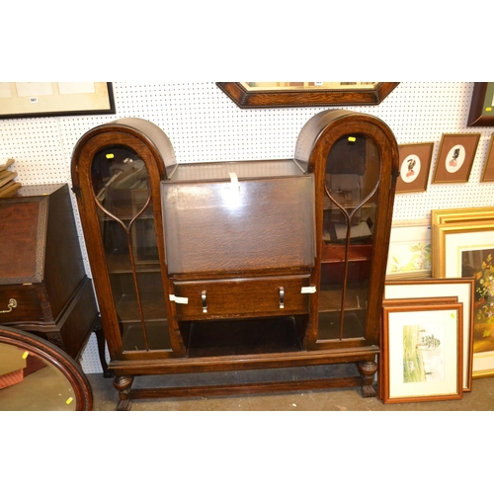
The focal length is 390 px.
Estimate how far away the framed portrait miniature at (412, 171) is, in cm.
224.8
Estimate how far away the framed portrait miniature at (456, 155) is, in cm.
226.9
